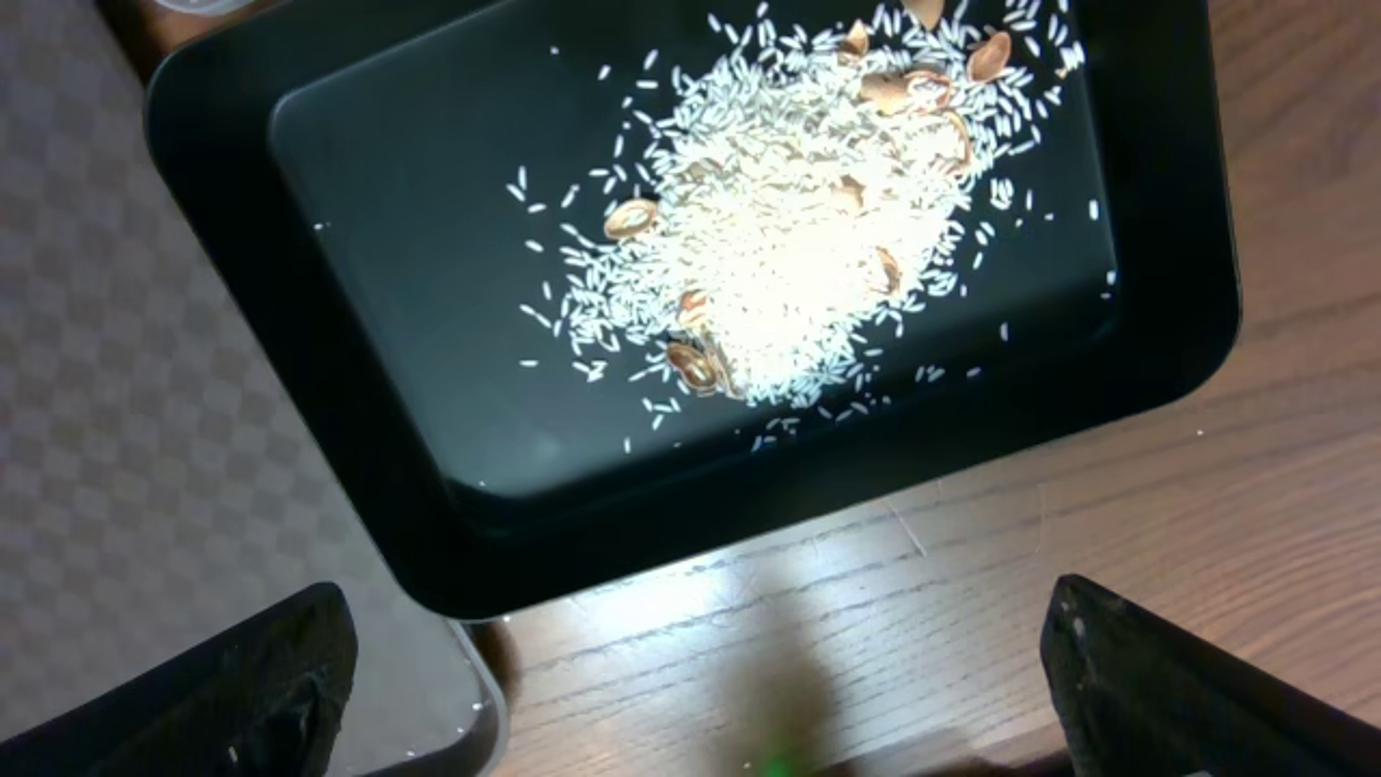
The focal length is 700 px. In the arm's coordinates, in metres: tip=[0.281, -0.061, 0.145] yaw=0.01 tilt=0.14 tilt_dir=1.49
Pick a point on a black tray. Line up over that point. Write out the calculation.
Black tray: pixel (352, 117)
Spot straight below the gripper: (681, 359)
Offset right in the picture ≈ -0.103 m
Offset up in the picture ≈ 0.079 m
Picture right, in the arm's axes = (cos(yaw), sin(yaw)) = (cos(0.01), sin(0.01)) = (1.000, 0.010)
Picture up, in the arm's axes = (-sin(yaw), cos(yaw)) = (-0.010, 1.000)
Move = offset right × picture right + offset up × picture up = -0.103 × (1.000, 0.010) + 0.079 × (-0.010, 1.000) = (-0.104, 0.078) m
New position = tip + move = (0.281, -0.061) + (-0.104, 0.078) = (0.177, 0.017) m
Length of the move = √((-0.104)² + 0.078²) = 0.130 m
Already lined up (within 0.02 m)? 0.130 ≥ 0.02, so no
